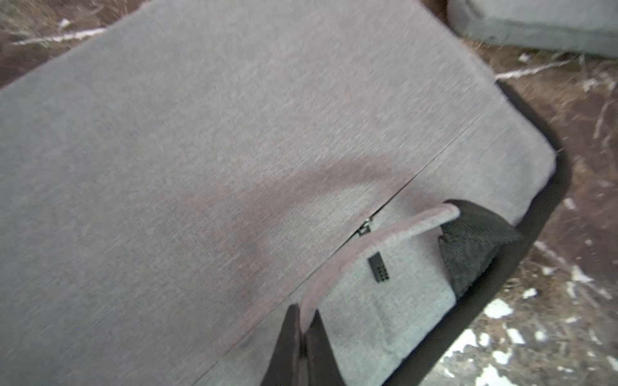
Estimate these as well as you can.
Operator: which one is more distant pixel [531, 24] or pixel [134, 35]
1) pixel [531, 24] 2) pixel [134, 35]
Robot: 1) pixel [531, 24]
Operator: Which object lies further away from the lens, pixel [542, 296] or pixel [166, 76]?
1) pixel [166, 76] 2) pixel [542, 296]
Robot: 2) pixel [542, 296]
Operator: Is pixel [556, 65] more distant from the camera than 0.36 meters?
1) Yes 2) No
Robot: 2) No
